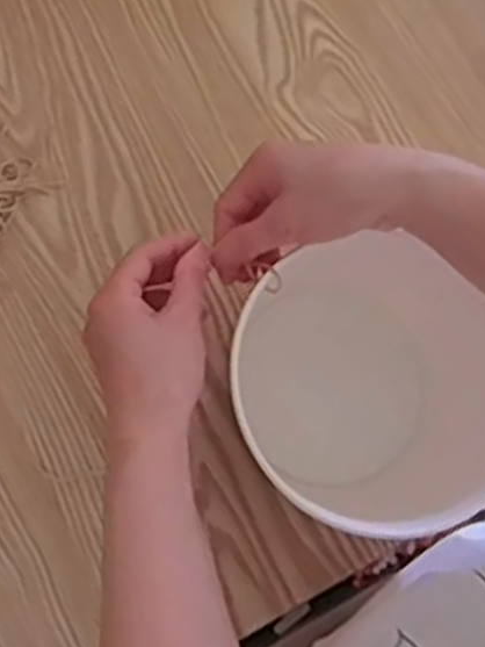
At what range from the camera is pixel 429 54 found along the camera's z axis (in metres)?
0.68

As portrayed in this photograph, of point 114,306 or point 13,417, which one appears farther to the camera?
point 13,417

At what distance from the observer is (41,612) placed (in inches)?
23.57

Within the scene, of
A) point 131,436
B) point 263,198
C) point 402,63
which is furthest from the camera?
point 402,63

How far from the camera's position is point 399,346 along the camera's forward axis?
64.8 cm

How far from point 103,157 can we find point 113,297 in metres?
0.19

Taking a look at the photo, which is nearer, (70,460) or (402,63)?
(70,460)

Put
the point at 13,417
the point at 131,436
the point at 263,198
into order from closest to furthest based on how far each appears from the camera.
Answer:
the point at 131,436
the point at 263,198
the point at 13,417

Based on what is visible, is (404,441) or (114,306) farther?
(404,441)

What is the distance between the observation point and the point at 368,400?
25.45 inches

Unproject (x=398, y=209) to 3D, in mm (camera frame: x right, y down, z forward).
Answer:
(76, -57, 455)

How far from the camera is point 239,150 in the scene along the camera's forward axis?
64.8 cm

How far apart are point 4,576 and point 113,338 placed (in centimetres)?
22.2

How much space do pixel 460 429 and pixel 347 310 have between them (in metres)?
0.11

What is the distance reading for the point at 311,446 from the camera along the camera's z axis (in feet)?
2.10

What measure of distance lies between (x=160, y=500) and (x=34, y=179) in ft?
0.91

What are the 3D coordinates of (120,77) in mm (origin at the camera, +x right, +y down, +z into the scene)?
(-89, -181, 641)

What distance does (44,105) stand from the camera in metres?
0.63

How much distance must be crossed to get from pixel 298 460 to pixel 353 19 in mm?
326

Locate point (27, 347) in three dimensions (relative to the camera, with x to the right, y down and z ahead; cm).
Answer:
(-14.7, 1.7, 61.0)

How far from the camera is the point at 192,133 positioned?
0.65 metres

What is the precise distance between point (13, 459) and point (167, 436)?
0.653 ft

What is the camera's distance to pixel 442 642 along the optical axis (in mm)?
454
